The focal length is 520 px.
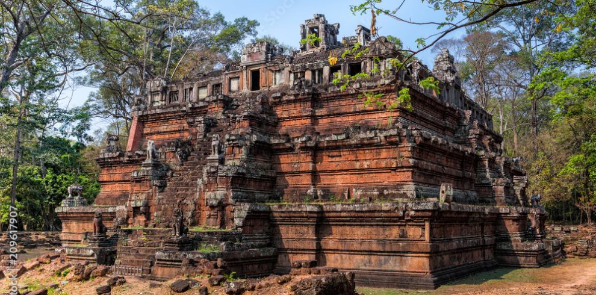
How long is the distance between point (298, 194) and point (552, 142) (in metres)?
27.4

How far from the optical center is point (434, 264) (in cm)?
1538

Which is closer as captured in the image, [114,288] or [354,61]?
[114,288]

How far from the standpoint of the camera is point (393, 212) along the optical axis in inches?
611

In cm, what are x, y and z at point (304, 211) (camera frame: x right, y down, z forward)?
(22, 204, 1659)

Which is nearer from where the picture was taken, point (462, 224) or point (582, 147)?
point (462, 224)

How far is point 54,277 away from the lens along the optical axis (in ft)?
48.6

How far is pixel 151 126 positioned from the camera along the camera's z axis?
981 inches

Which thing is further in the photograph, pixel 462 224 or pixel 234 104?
pixel 234 104

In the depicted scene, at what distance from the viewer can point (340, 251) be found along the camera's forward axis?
16469 mm

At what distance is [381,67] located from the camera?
67.5 feet

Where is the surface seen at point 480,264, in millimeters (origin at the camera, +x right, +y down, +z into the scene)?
(6677, 4279, 19094)

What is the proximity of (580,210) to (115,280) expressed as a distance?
37.0 m

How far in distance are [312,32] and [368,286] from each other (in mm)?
14872

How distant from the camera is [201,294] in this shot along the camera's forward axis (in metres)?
12.0

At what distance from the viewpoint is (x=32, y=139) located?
38406mm

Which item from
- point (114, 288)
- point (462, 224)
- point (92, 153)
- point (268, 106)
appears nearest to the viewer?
point (114, 288)

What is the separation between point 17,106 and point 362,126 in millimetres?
22907

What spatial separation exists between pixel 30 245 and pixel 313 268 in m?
23.4

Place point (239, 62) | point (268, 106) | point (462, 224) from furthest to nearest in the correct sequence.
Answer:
point (239, 62) → point (268, 106) → point (462, 224)

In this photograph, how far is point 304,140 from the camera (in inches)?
725

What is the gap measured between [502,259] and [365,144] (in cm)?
807

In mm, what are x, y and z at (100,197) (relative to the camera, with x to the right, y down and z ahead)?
(-9268, 2335, 24562)
